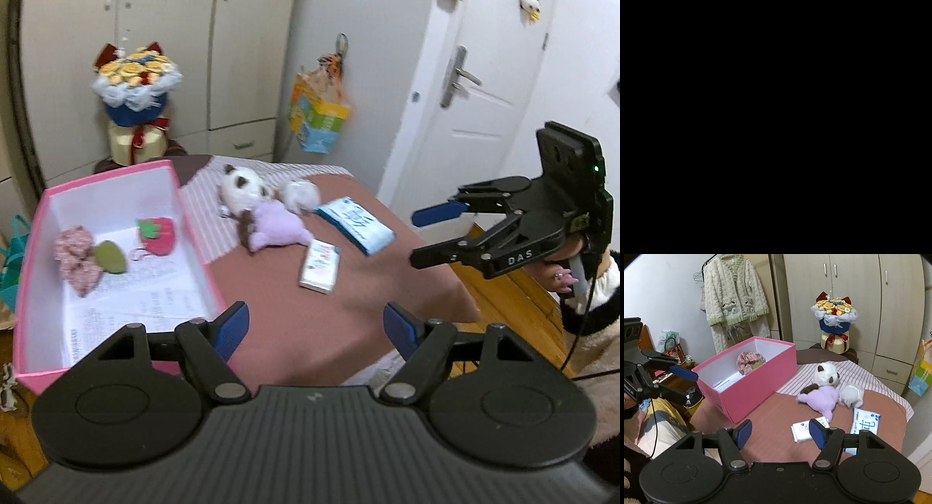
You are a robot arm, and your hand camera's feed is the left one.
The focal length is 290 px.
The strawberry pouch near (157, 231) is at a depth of 14.2 inches.
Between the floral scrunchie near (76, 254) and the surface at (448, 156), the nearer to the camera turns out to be the floral scrunchie near (76, 254).
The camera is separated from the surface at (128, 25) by 23.3 inches.
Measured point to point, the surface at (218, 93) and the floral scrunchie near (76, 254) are 37.2 inches apart.
